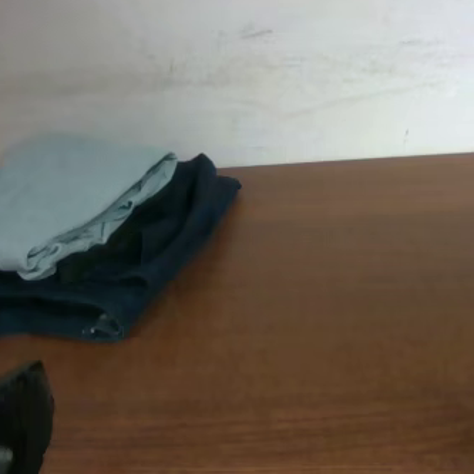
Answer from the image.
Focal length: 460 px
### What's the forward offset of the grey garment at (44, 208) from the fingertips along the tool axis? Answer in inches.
Approximately 12.0 in

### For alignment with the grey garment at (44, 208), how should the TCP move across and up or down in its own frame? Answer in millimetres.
210 mm to the left, then 102 mm down

